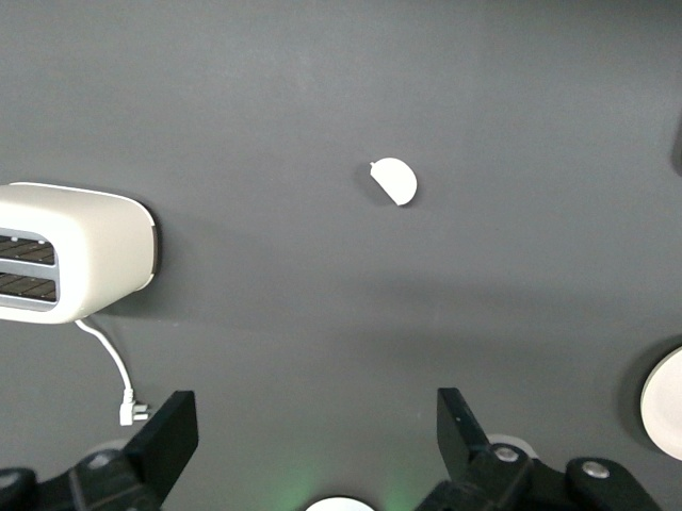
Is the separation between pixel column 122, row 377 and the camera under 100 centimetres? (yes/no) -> Yes
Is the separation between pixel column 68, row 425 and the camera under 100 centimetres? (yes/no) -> Yes
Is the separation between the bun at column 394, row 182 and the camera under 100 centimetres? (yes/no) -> Yes
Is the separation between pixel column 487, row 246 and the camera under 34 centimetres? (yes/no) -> No
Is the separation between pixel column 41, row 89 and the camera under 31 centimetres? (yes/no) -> No
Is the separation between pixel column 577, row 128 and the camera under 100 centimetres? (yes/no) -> Yes
